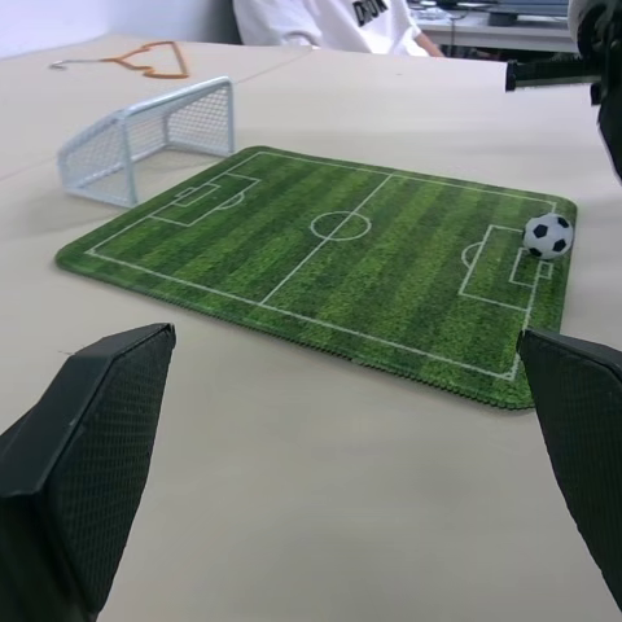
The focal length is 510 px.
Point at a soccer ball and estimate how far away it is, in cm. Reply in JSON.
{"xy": [548, 233], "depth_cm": 24.0}
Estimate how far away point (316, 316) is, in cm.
21.1
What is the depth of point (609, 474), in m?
0.071
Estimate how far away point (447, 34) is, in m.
1.091
